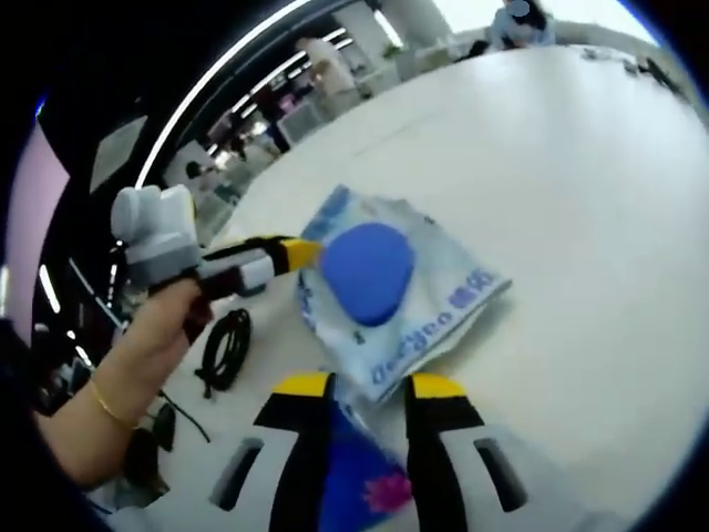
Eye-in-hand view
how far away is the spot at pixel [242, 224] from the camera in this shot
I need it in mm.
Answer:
~577mm
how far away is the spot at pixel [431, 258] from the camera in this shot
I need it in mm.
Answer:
~151mm
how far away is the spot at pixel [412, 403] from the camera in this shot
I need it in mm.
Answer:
~83mm
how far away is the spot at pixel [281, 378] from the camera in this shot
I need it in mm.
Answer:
~178mm
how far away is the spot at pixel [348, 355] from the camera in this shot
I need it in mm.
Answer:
~145mm
